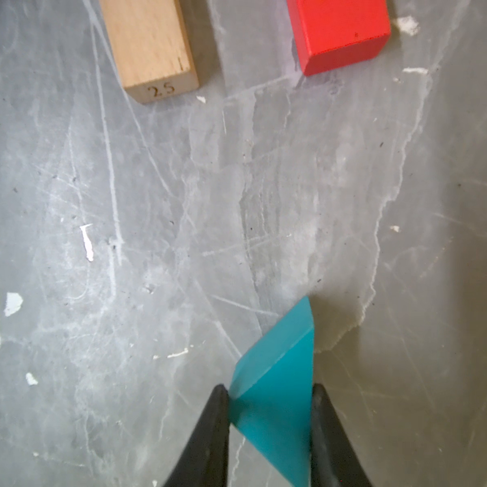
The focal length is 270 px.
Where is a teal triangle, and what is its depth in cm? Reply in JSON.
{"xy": [270, 391], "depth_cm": 8.3}
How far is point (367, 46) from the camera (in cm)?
10.0
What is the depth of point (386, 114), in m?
0.11
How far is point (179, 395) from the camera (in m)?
0.12
